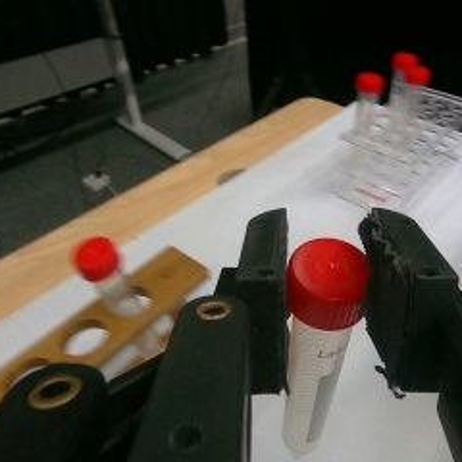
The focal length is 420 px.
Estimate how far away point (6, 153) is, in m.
1.679
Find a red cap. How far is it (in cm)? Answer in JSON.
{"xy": [326, 274], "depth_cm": 8.7}
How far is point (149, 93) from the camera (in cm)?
210.9
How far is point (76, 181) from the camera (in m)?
1.536
